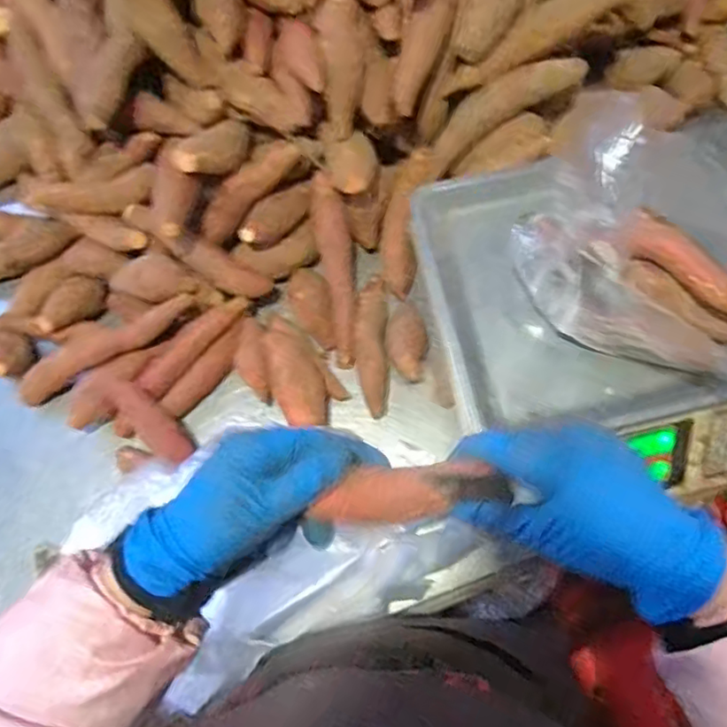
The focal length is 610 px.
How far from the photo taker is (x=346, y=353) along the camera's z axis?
61.3 cm

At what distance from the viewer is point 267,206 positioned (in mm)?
604

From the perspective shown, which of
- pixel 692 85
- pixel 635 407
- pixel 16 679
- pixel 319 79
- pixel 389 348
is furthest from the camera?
pixel 692 85

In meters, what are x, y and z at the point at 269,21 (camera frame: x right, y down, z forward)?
(-0.078, -0.291, 0.563)

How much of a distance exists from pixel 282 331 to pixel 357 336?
0.073m

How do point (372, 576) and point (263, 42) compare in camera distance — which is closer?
point (372, 576)

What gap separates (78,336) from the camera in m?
0.607

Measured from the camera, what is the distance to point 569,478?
0.304 m

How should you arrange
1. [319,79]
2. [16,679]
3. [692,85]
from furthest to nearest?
1. [692,85]
2. [319,79]
3. [16,679]

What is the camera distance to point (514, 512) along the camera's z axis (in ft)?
1.023

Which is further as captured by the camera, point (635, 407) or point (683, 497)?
point (683, 497)

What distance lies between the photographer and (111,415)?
23.52 inches

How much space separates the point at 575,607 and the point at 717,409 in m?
0.375

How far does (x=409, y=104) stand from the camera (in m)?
0.568

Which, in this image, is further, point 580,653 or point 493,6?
point 580,653

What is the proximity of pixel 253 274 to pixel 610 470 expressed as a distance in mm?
417

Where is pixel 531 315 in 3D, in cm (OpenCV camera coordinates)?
(14.7, -3.8, 52.0)

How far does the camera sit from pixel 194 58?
565mm

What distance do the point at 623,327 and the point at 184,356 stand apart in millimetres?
398

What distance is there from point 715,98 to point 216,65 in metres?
0.515

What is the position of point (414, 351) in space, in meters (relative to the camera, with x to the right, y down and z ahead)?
(0.053, -0.007, 0.596)

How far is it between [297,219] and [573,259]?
0.297 meters

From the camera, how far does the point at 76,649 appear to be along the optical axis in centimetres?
30.2
